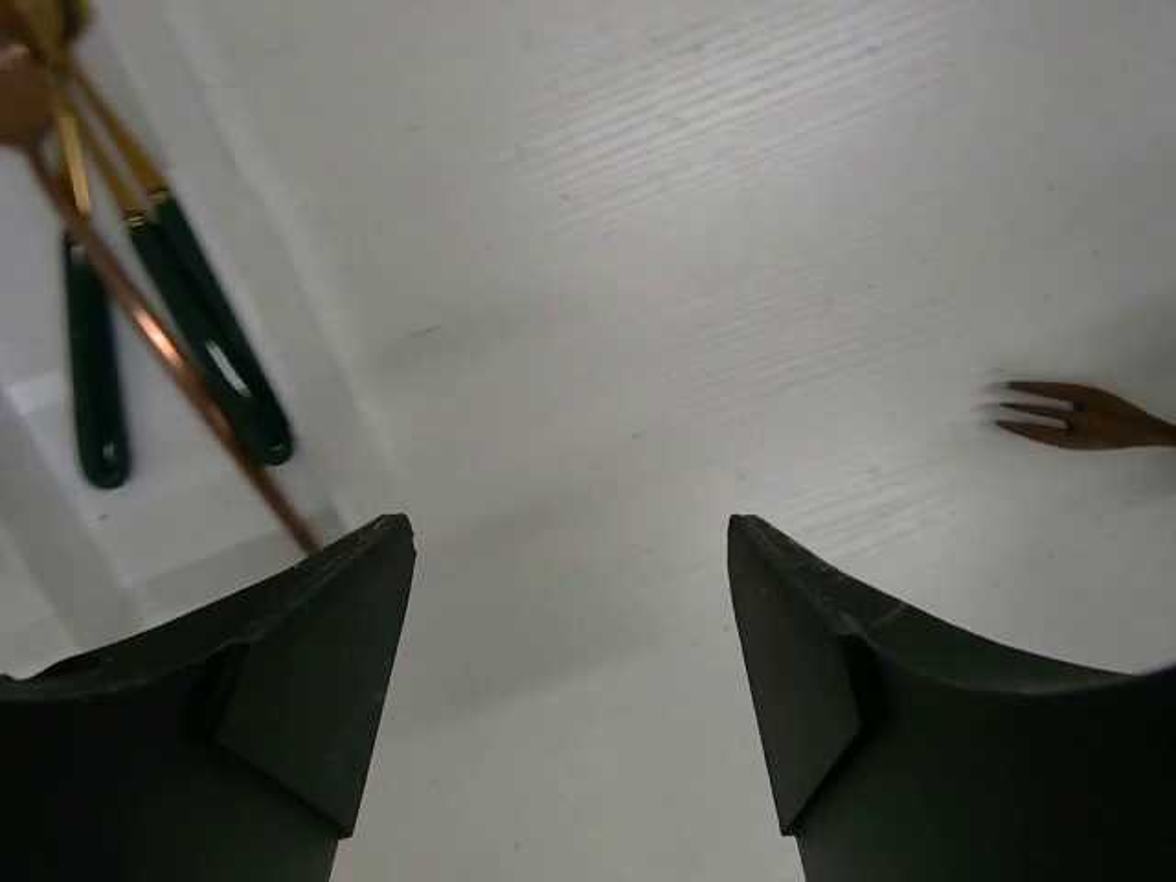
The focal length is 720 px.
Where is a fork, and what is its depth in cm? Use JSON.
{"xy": [1096, 418], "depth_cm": 26.3}
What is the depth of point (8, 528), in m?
0.244
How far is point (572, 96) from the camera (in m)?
0.226
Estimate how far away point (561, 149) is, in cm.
23.0
